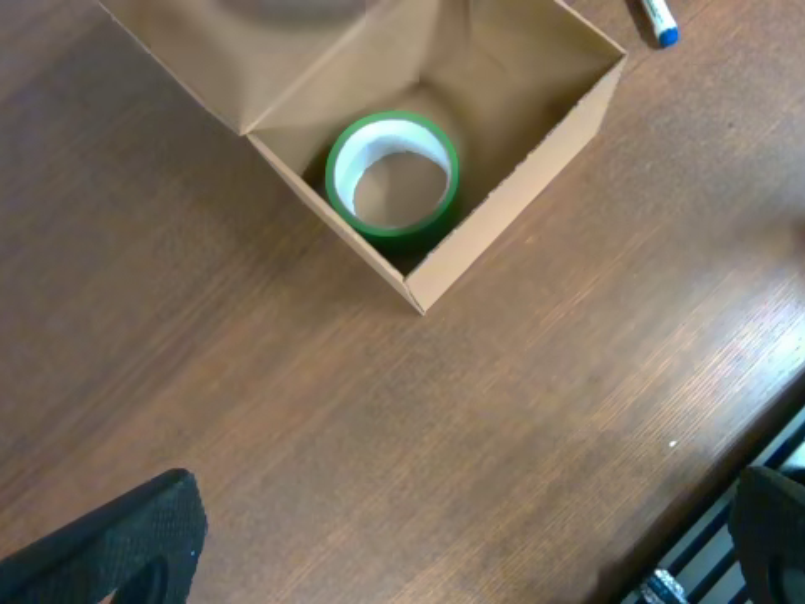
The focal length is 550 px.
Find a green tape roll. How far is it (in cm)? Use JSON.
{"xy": [389, 133], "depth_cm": 38.4}
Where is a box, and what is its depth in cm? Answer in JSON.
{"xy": [500, 66], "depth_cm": 42.8}
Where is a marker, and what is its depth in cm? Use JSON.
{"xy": [664, 24], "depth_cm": 41.7}
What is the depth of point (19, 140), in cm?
43.0
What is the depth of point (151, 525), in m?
0.080
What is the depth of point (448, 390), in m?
0.385
